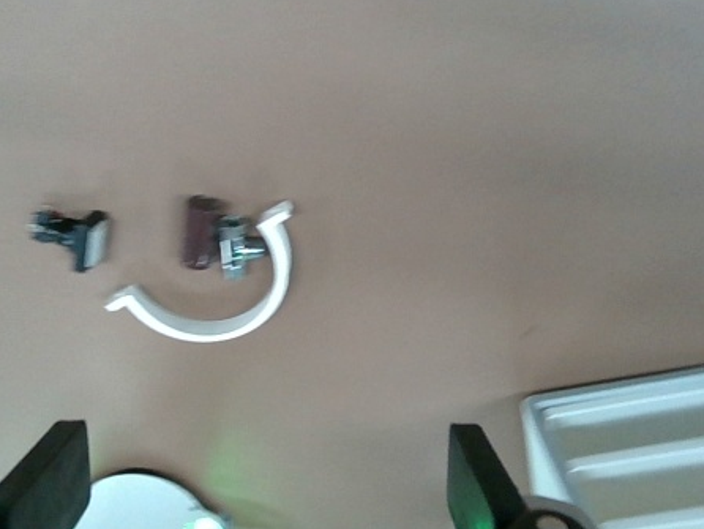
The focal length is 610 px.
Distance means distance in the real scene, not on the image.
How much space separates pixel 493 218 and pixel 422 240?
6.5 centimetres

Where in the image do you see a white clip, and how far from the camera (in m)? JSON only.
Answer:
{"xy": [210, 330], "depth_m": 0.591}

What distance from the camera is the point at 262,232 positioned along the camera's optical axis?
1.750ft

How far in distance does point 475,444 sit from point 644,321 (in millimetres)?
539

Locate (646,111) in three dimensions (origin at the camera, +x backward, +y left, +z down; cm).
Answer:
(-50.9, -24.0, -12.6)

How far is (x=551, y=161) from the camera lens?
1.735 feet

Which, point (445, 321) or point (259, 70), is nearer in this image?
point (259, 70)

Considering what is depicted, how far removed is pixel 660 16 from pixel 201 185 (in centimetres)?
39.1

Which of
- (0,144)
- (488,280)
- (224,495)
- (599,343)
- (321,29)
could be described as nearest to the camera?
(321,29)

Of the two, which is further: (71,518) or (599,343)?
(599,343)

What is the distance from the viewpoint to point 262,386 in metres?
0.643

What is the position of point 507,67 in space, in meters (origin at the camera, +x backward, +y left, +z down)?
(-0.486, -0.123, -0.157)

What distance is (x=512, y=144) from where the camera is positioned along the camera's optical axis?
1.705ft

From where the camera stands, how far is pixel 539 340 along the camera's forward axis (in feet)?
2.047

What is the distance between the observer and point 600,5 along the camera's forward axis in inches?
18.34

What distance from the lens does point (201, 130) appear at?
0.502m

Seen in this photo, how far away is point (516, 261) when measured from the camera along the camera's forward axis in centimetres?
57.8

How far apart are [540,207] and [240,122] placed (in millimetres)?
272
